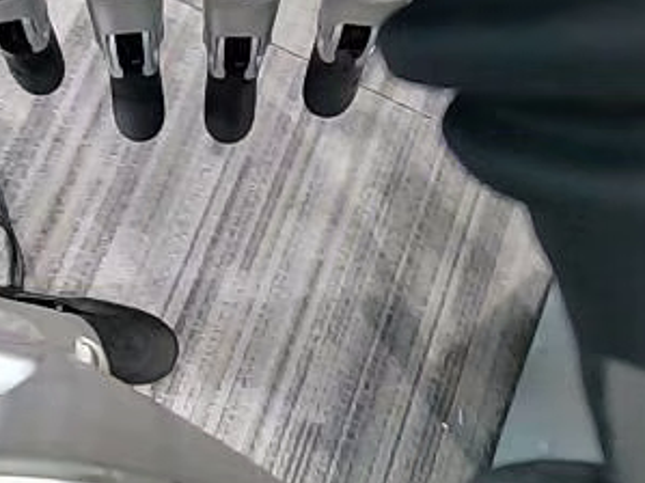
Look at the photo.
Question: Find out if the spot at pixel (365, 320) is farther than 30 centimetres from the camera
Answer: yes

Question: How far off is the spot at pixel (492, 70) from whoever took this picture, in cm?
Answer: 7.5 centimetres

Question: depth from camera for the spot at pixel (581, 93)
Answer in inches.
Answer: 3.1 inches

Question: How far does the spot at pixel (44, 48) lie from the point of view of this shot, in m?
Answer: 0.156 metres

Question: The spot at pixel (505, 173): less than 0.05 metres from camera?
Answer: no

